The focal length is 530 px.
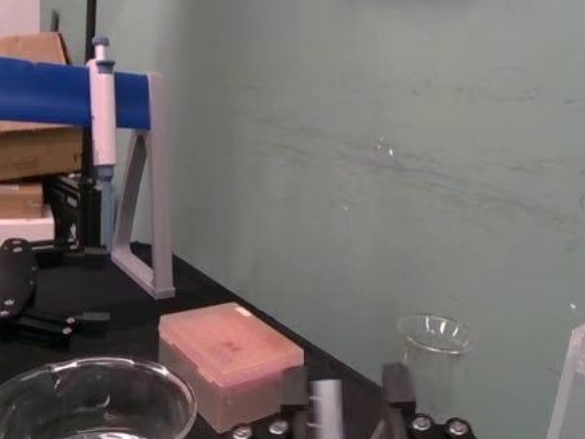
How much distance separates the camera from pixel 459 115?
0.727m

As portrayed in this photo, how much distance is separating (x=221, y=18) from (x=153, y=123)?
24.74 inches

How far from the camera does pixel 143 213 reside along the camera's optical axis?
1595 mm

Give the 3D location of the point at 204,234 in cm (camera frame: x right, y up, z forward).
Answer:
(-21.7, -3.7, 131.9)

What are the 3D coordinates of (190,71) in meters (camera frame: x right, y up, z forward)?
(-0.254, 0.371, 1.318)

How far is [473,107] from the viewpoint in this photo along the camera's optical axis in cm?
71.1

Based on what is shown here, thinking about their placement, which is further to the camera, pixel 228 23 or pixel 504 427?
pixel 228 23

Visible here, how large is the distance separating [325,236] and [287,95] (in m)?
0.288

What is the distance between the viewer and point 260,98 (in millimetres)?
1094

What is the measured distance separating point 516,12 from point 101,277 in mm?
652

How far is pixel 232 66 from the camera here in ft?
3.832

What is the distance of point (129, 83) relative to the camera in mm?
641

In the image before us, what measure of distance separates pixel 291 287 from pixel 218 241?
28.1 centimetres

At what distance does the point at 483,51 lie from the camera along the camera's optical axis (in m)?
0.691

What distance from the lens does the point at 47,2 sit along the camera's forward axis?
7.594 feet

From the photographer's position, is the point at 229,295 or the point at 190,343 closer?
the point at 190,343

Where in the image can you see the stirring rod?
(325, 428)

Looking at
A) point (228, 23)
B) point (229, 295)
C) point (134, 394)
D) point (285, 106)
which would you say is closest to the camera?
point (134, 394)
